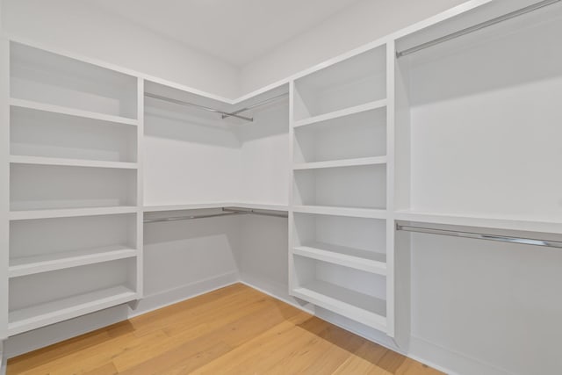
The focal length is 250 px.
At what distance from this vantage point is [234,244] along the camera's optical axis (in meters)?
3.05

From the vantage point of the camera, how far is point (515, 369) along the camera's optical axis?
1.35 m

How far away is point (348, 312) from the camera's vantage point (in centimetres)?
166

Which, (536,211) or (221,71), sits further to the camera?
(221,71)

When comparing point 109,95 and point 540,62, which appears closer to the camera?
point 540,62

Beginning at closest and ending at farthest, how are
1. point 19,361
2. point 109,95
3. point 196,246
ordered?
1. point 19,361
2. point 109,95
3. point 196,246

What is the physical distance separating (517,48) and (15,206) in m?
3.21

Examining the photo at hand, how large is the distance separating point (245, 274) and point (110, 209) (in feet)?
5.50

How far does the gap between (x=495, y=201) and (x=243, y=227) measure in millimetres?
2378

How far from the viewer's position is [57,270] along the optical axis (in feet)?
6.11

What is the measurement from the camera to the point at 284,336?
1926 mm

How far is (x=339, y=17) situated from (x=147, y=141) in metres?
2.04

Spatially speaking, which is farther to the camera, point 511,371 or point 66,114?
point 66,114

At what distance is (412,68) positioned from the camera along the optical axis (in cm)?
169

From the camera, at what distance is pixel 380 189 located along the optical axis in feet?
6.05

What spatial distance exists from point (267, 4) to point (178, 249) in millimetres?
2383

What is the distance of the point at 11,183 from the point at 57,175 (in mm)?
238

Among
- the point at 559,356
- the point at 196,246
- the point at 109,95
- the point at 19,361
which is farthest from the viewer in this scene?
the point at 196,246

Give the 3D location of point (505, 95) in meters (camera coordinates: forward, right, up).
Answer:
(1.38, 1.24, 0.51)

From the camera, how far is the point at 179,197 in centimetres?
254

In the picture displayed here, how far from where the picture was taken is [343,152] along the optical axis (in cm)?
205

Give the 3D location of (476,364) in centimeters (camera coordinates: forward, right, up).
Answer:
(146, 114, -103)

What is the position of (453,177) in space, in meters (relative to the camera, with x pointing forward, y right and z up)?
(1.54, 1.06, 0.06)
